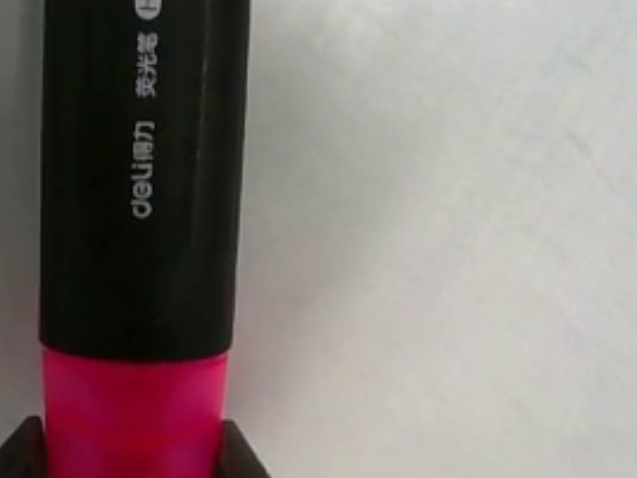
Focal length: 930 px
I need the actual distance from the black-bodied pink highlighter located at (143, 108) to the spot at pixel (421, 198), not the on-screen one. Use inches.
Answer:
2.0
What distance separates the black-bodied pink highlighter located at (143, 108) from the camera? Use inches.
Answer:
4.5
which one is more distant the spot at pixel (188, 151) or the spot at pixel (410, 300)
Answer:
spot at pixel (410, 300)
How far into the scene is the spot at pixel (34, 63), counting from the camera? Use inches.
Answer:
5.0
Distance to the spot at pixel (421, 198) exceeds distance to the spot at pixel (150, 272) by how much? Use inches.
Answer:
1.2
